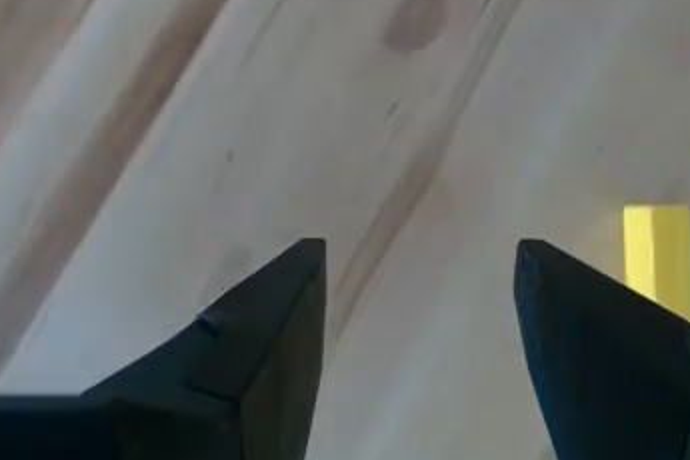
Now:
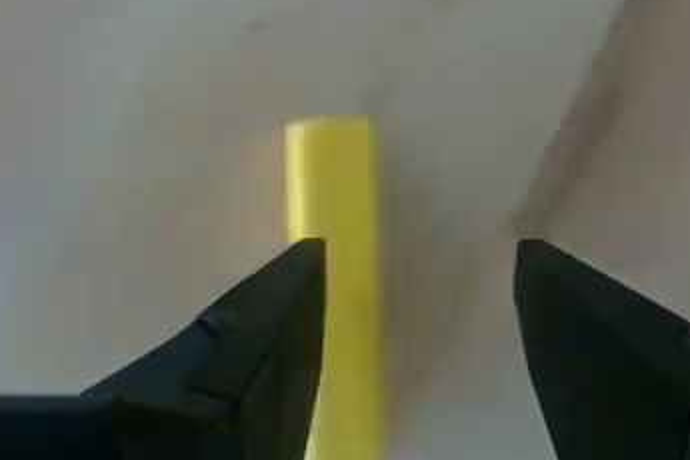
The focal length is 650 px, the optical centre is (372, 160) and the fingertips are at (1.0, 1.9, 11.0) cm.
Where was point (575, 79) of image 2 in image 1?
out of view
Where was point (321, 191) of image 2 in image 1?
[660, 251]
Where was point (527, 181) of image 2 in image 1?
out of view
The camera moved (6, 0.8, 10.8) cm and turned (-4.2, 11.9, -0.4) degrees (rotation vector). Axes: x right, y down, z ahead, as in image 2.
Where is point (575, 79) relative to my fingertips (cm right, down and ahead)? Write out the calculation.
In image 1: out of view, so can't triangulate
Depth ≈ 15.7 cm
Right of the camera = (x - centre x) · depth / focal length = (575 - 372) · 15.7 / 650 = 4.9 cm
Down from the camera = (y - centre y) · depth / focal length = (79 - 160) · 15.7 / 650 = -2.0 cm
From the fingertips = (right, down, depth) - fingertips = (4.9, -2.0, 15.7) - (1.0, 1.9, 11.0) = (3.9, -3.9, 4.7) cm
Between the fingers? no
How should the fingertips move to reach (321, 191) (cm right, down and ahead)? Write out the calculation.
In image 1: (660, 251)
Lens distortion: small
Corrected for the turn = (660, 251) rotated by (4.2, -11.9, 0.4) degrees = (508, 200)
Parallax in x = 508 - 321 = 187 px
Pixels from centre = 508 - 372 = 136 px
Depth = (focal length · move right - pixels from centre · move ahead) / parallax = (650 · 6 - 136 · 10.8) / 187 = (3900 - 1468.8) / 187 = 2431.2 / 187 = 13.0 cm
Right of the camera = (x - centre x) · depth / focal length = (321 - 372) · 13.0 / 650 = -1.0 cm
Down from the camera = (y - centre y) · depth / focal length = (191 - 160) · 13.0 / 650 = 0.6 cm
From the fingertips = (right, down, depth) - fingertips = (-1.0, 0.6, 13.0) - (1.0, 1.9, 11.0) = (-2.0, -1.3, 2.0) cm
Between the fingers? no
